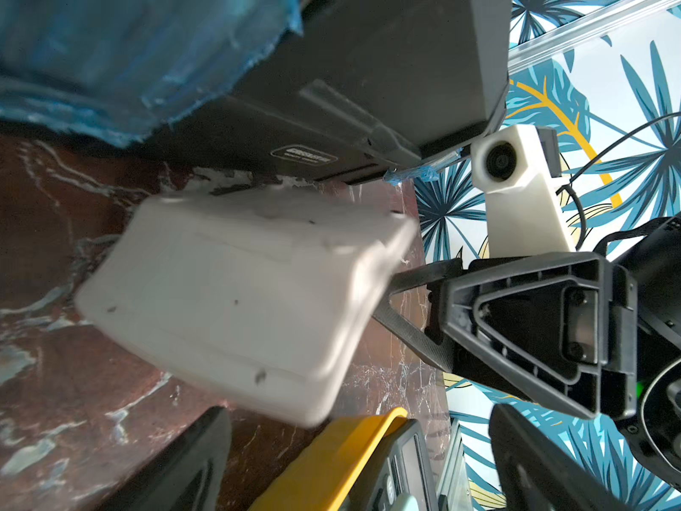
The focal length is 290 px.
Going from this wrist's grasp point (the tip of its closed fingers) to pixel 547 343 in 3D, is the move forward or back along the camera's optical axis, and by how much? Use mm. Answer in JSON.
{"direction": "forward", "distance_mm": 26}

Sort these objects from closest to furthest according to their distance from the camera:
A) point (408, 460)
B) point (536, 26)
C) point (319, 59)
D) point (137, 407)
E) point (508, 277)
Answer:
point (319, 59) < point (508, 277) < point (137, 407) < point (408, 460) < point (536, 26)

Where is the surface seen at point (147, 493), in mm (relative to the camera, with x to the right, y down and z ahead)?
(-41, 47, 64)

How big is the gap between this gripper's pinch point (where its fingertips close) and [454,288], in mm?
53

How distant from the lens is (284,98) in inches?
4.12

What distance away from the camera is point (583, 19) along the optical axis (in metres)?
0.523

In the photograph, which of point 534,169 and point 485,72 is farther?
point 534,169

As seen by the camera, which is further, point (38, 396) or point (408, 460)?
point (408, 460)

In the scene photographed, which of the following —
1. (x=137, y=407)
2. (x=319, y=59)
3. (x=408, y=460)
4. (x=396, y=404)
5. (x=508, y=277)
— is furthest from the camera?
(x=396, y=404)

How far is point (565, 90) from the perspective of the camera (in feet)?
1.836

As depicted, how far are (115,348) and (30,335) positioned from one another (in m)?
0.028

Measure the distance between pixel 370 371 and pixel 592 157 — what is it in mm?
594

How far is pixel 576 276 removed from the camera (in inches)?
4.72

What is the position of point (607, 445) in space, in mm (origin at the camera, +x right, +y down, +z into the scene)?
(527, 350, 528)

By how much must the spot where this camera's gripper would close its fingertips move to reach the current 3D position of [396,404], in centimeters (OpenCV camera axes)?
(7.1, 14.1, 29.4)

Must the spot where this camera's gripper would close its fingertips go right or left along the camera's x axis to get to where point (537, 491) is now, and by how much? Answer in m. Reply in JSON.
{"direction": "right", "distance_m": 0.043}

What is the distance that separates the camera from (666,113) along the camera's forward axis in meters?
0.480

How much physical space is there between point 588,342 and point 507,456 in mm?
72

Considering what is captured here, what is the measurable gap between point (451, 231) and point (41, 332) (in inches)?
26.98

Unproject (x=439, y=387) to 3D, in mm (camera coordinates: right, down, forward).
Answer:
(206, 255, 581)

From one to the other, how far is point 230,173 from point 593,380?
0.761 feet

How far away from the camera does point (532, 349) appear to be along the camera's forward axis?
0.411 ft

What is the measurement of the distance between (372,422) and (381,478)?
0.110 feet

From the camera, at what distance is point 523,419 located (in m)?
0.080

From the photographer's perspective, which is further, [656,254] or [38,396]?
[656,254]

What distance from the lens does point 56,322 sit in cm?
12.3

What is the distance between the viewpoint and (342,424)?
0.238 m
